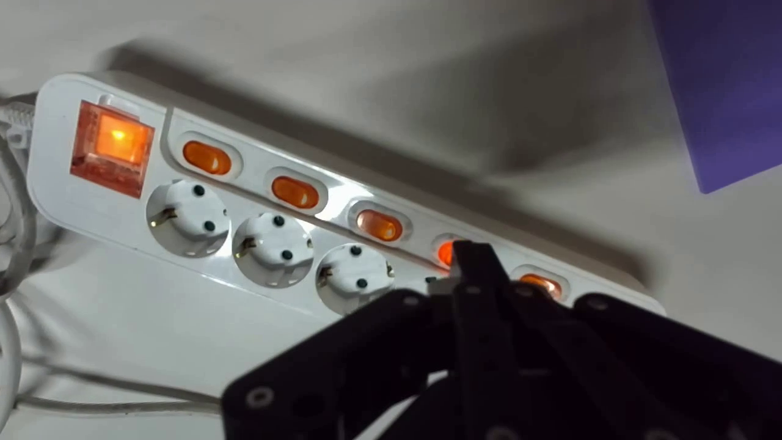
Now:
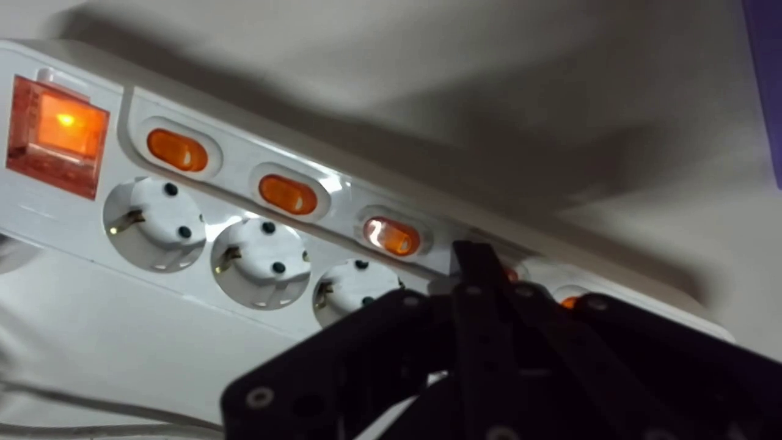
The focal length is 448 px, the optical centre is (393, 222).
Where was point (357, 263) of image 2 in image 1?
[352, 249]
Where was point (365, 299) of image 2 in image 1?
[359, 281]
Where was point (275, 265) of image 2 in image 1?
[284, 253]
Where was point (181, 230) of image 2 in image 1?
[206, 224]
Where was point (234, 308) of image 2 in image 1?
[251, 287]
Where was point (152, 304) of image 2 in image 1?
[178, 290]
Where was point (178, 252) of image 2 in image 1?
[204, 242]
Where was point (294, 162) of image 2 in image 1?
[301, 166]
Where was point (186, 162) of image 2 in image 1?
[213, 167]
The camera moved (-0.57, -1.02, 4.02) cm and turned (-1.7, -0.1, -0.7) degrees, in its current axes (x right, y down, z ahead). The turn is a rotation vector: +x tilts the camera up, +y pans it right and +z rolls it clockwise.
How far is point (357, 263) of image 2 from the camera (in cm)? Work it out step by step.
In image 1: (352, 249)
Lens distortion: small
Corrected for the turn = (352, 249) rotated by (1.7, 0.1, 0.7) degrees = (353, 235)
Disparity in y = 235 - 263 = -28 px
Pixels from centre = 235 - 222 = 13 px
Depth = (focal length * move down - pixels from centre * move ahead) / disparity = (448 * (-1.02) - 13 * 4.02) / (-28) = (-456.96 - 52.26) / (-28) = -509.22 / (-28) = 18.2 cm
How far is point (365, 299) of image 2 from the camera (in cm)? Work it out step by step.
In image 1: (359, 281)
Lens distortion: small
Corrected for the turn = (359, 281) rotated by (1.7, 0.1, 0.7) degrees = (359, 267)
Disparity in y = 267 - 299 = -32 px
Pixels from centre = 267 - 222 = 45 px
Depth = (focal length * move down - pixels from centre * move ahead) / disparity = (448 * (-1.02) - 45 * 4.02) / (-32) = (-456.96 - 180.9) / (-32) = -637.86 / (-32) = 19.9 cm
